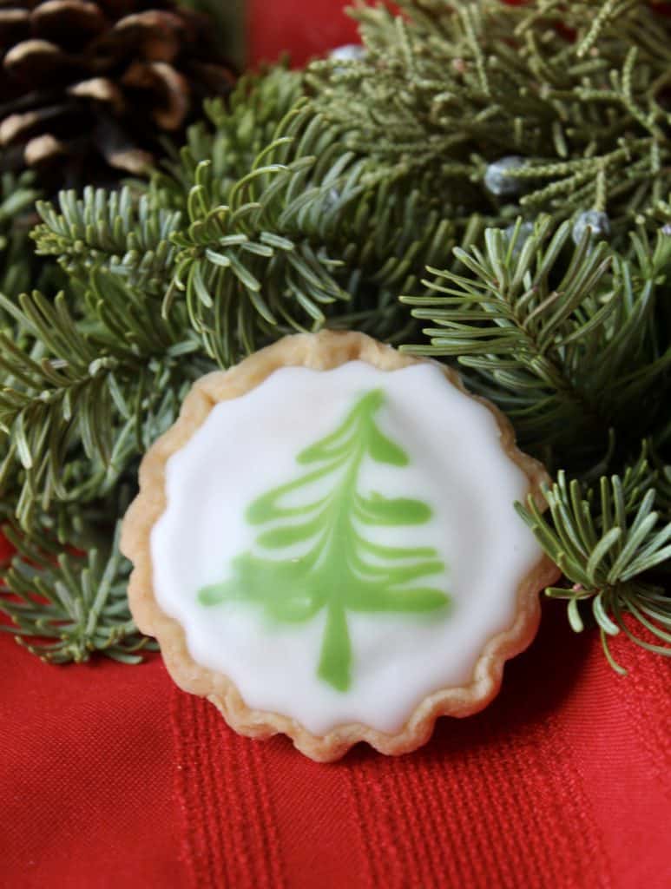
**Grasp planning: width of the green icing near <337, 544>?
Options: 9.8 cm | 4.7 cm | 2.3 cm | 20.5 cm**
4.7 cm

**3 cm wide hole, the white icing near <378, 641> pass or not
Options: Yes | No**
No

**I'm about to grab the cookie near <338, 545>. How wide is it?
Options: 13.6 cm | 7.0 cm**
7.0 cm

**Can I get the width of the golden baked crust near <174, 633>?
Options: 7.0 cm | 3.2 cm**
7.0 cm

